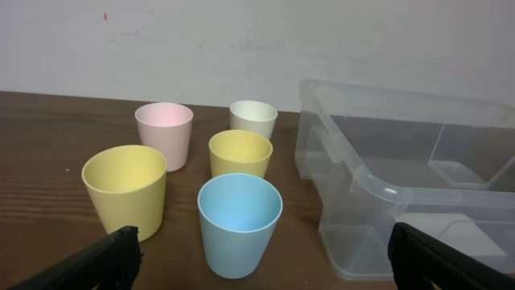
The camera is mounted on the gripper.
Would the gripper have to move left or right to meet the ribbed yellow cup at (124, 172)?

left

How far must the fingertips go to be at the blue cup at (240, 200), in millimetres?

184

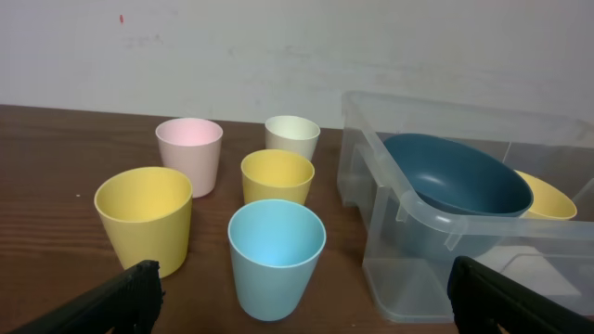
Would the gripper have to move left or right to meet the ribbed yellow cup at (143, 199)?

left

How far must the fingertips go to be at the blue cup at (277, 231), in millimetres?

184

